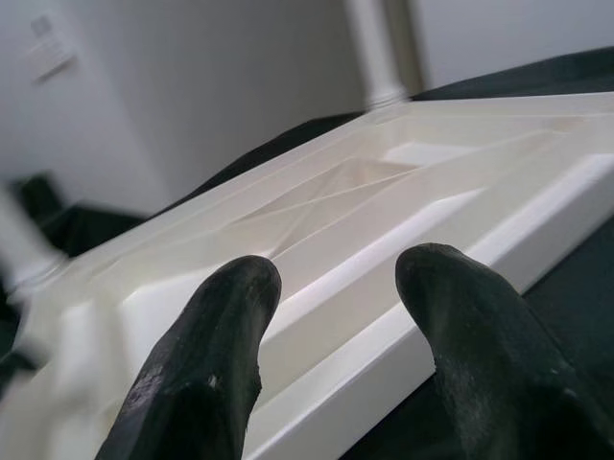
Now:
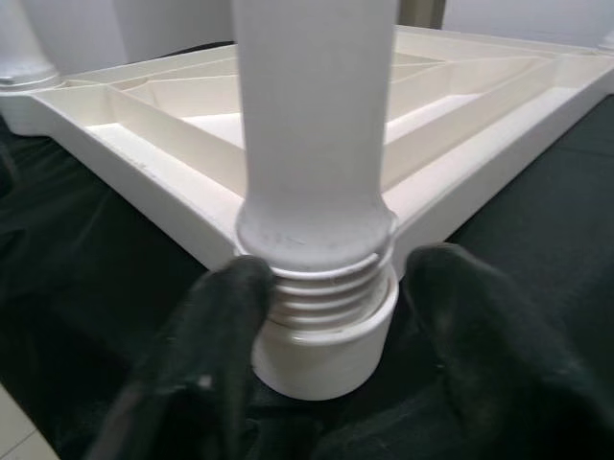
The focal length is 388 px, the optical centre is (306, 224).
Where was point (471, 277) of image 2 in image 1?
on the gripper
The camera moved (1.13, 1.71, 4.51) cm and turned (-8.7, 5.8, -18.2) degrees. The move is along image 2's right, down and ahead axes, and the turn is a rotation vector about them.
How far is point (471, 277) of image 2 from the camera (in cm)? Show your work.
Match in image 1: it moves with the camera, so can't triangulate
Depth ≈ 7.5 cm
